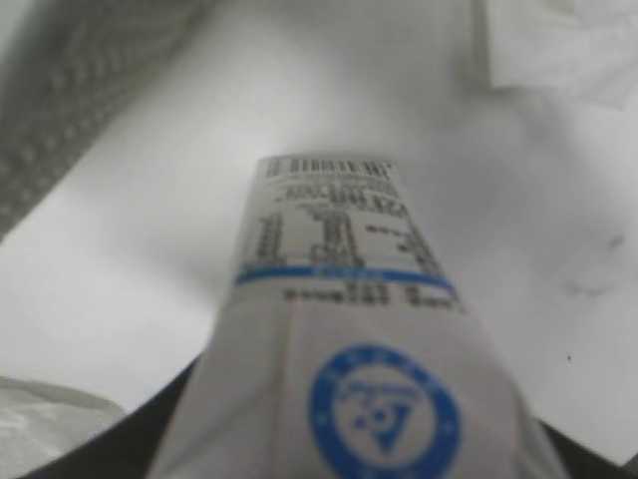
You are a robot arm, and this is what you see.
(1) From the camera's viewpoint, is the spot at x=141, y=421 closer in than the spot at x=198, y=257?
Solution: Yes
(2) From the camera's viewpoint, is the spot at x=232, y=239 closer in than the spot at x=481, y=20?
Solution: No
(3) How far back from the lens is the spot at x=617, y=86?
Solution: 13.5 cm
(4) Find the depth of the spot at x=58, y=298.
Solution: 15.5 cm
(5) Distance of the spot at x=183, y=204 from the lens?
Solution: 14.4 cm
